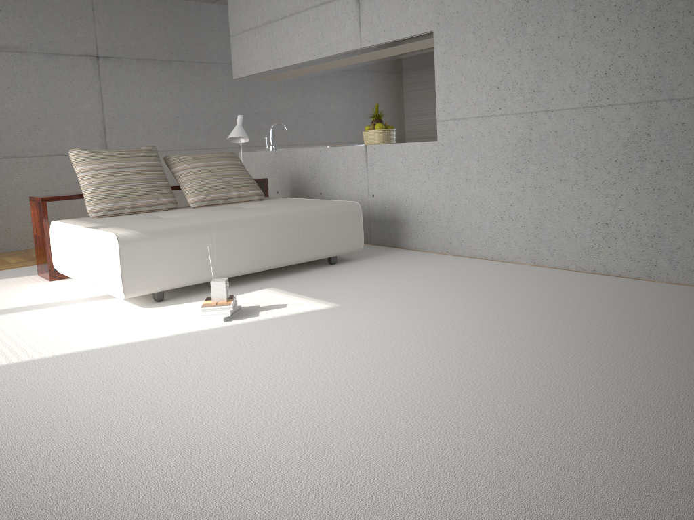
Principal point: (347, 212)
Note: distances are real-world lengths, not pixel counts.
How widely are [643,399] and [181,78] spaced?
24.3ft

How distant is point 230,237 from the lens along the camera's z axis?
439 cm

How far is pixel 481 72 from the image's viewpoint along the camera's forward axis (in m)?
4.86

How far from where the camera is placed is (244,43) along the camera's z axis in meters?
7.52

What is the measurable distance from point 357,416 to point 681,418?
3.70 ft

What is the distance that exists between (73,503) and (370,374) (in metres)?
1.27

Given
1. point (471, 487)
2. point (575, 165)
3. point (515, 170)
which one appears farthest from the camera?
point (515, 170)

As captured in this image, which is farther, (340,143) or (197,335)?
(340,143)

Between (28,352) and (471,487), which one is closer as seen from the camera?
(471,487)

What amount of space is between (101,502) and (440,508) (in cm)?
98

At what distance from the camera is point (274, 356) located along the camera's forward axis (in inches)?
115

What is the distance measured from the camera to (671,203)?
152 inches

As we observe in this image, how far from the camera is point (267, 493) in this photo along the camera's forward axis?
1748 mm

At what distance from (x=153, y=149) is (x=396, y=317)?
10.7 ft

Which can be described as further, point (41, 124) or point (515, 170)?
point (41, 124)

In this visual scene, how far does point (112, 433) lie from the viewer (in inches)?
86.2

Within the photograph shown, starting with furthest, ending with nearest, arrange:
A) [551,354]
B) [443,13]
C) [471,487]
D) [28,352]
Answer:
[443,13] → [28,352] → [551,354] → [471,487]

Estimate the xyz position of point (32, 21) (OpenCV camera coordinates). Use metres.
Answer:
(-3.71, -2.25, 7.07)

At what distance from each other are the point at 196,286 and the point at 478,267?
219cm

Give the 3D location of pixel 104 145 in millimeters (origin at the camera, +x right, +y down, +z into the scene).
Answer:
(-3108, -848, 7663)

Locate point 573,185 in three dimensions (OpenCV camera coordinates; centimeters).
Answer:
(165, -20, 437)

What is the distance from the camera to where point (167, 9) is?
8.12 m

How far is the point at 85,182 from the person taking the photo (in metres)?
5.10
